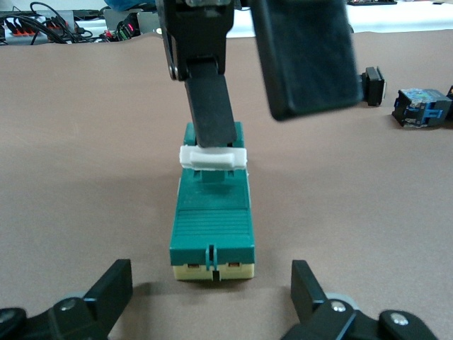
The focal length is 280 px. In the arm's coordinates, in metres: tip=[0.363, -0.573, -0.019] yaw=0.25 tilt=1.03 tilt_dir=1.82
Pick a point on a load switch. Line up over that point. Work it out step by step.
Load switch: at (211, 219)
Spot straight below the gripper: (211, 276)
Gap right in the image ≈ 0.002 m
Gap up in the image ≈ 0.011 m
Image right, in the arm's axes = (cos(yaw), sin(yaw)) = (cos(0.25), sin(0.25)) = (0.969, 0.247)
Image up, in the arm's axes = (-sin(yaw), cos(yaw)) = (-0.247, 0.969)
Move = gap right * image right + gap up * image up = 0.002 * (0.969, 0.247) + 0.011 * (-0.247, 0.969) = (-0.001, 0.011) m
Goal = tip + move = (0.363, -0.573) + (-0.001, 0.011) = (0.362, -0.562) m
Length of the move = sqrt((-0.001)^2 + 0.011^2) = 0.011 m
Lined up before moving (within 0.02 m)? 0.011 < 0.02, so yes
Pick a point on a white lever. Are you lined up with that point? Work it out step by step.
White lever: at (211, 157)
Spot straight below the gripper: (211, 276)
Gap right in the image ≈ 0.002 m
Gap up in the image ≈ 0.036 m
Image right, in the arm's axes = (cos(yaw), sin(yaw)) = (cos(0.25), sin(0.25)) = (0.969, 0.247)
Image up, in the arm's axes = (-sin(yaw), cos(yaw)) = (-0.247, 0.969)
Move = gap right * image right + gap up * image up = 0.002 * (0.969, 0.247) + 0.036 * (-0.247, 0.969) = (-0.007, 0.035) m
Goal = tip + move = (0.363, -0.573) + (-0.007, 0.035) = (0.356, -0.538) m
Length of the move = sqrt((-0.007)^2 + 0.035^2) = 0.036 m
Lined up (within 0.02 m)? 0.036 >= 0.02, so no
